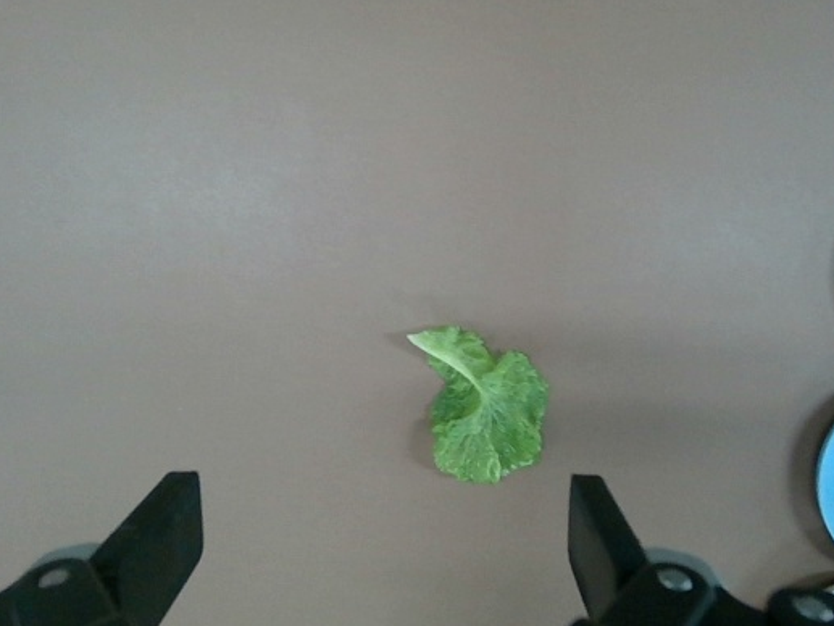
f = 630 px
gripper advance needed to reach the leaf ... 42 cm.
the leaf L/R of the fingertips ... Right.
